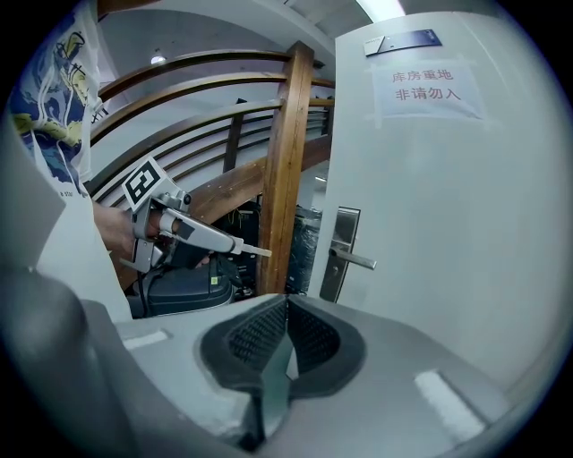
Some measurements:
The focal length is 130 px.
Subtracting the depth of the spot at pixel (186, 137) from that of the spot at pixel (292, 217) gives -1.7 feet.
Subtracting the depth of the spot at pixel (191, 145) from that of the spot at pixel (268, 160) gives -2.1 feet.
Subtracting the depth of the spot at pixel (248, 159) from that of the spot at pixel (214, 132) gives -1.3 feet.
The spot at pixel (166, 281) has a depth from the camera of 1.7 feet.
